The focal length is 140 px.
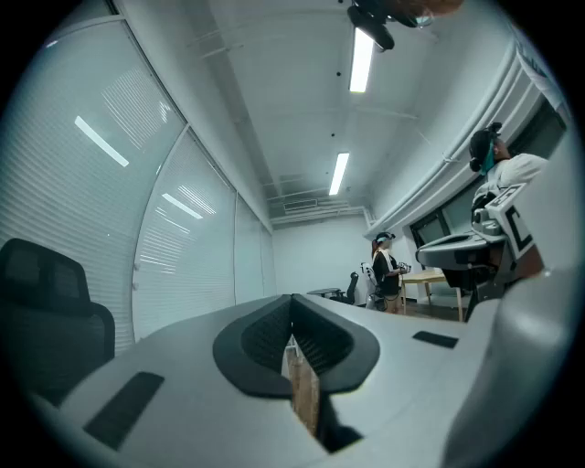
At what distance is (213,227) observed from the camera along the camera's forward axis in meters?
1.20

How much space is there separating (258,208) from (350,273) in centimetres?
278.8

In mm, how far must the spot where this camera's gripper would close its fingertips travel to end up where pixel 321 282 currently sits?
3544

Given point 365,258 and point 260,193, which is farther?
point 365,258

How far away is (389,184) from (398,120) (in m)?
1.42

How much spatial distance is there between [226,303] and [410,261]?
11.550 feet

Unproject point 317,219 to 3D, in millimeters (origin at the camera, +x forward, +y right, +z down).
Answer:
(3928, 757, -311)

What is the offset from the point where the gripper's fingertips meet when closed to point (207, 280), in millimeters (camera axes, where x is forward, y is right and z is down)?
(896, -701, 360)

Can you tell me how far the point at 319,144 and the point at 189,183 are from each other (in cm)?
221.9

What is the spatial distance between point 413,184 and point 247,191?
304.2 centimetres

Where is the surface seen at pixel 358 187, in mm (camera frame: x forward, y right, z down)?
(3486, 1854, -1180)

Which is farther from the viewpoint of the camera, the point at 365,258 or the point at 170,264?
the point at 365,258

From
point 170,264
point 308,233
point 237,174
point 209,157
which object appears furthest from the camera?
point 308,233

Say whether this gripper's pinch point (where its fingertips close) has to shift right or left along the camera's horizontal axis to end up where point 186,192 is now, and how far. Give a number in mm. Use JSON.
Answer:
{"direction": "left", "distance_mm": 802}

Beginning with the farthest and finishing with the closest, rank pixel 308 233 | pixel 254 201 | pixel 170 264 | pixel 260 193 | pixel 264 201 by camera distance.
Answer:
pixel 308 233 > pixel 264 201 > pixel 260 193 > pixel 254 201 > pixel 170 264

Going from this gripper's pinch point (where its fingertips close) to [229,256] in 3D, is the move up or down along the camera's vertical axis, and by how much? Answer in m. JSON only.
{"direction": "down", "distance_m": 0.232}

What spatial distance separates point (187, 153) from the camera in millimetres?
870

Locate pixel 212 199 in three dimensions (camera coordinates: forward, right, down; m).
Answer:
(1.224, -0.771, -0.302)

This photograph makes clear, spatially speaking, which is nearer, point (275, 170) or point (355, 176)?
point (275, 170)

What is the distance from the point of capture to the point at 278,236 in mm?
3819

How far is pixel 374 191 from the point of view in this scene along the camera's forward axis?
133.82 inches

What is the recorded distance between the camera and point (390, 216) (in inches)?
97.89

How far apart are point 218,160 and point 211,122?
46.6cm

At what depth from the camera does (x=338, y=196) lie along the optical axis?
12.098ft

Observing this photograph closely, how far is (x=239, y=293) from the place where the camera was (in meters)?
1.47

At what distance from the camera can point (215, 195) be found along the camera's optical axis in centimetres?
128.3

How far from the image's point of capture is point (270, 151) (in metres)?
2.26
